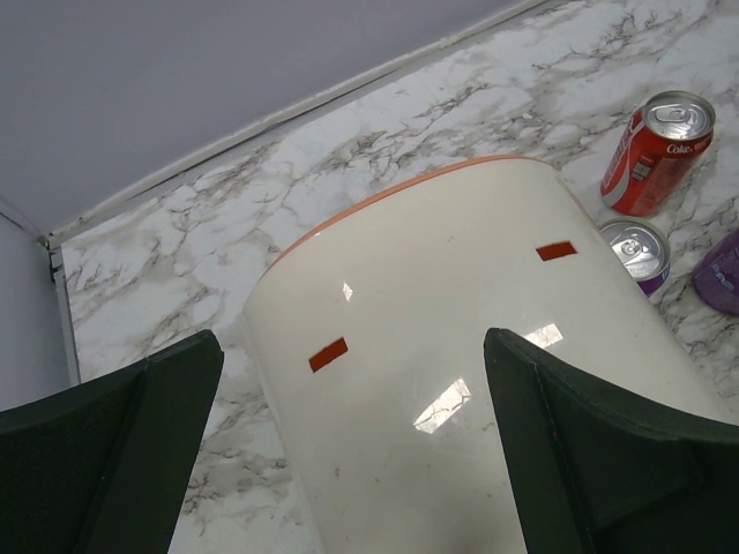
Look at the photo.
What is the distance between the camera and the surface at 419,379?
~18 centimeters
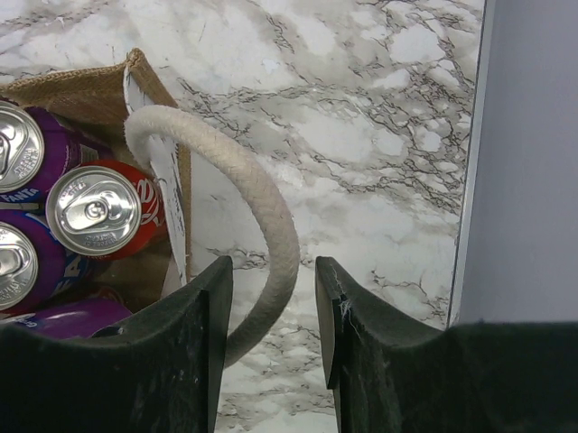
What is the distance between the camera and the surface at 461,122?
~37 centimeters
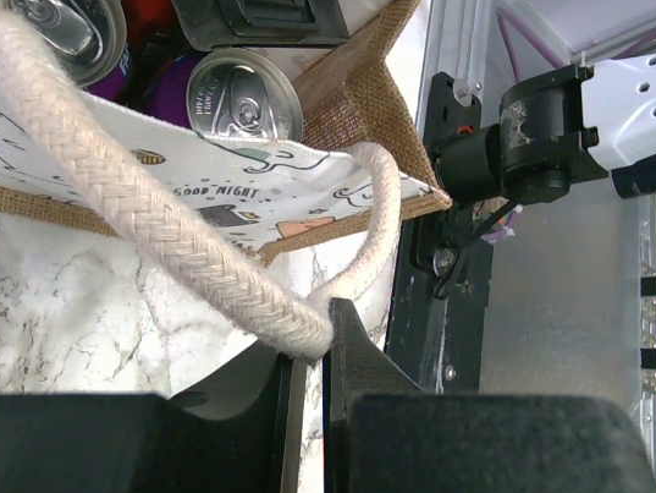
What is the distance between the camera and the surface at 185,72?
~19 centimeters
